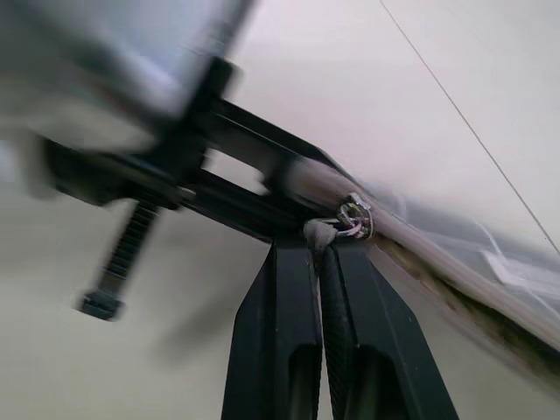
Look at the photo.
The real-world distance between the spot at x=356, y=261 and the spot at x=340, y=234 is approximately 1.5 centimetres.
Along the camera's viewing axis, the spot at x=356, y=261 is 7.5 centimetres out.
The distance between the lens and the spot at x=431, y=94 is 26.1 centimetres.
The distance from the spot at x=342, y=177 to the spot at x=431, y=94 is 20.4 centimetres.
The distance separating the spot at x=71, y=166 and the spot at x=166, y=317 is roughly 6.5 centimetres.
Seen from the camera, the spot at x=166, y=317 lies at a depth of 12.8 centimetres.
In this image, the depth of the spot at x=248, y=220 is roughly 10.3 centimetres.
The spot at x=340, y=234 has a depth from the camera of 8.9 centimetres.
